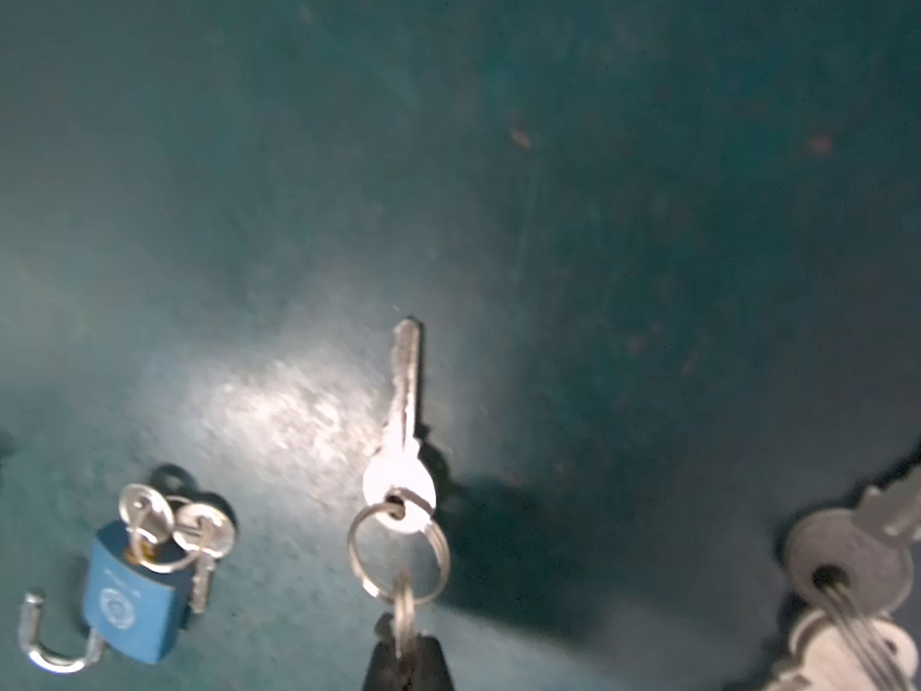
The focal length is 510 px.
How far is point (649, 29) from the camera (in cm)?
7.6
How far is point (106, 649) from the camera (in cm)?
14.6
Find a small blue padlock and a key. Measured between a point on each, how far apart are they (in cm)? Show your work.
Small blue padlock: at (143, 552), depth ≈ 11.9 cm
Key: at (395, 470), depth ≈ 10.2 cm
Difference in the image plane ≈ 6.3 cm
Depth difference = 11.9 - 10.2 = 1.7 cm
Straight-line distance = √(difference in the image plane² + depth difference²) = √(6.3² + 1.7²) = 6.5 cm
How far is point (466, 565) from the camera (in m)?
0.107
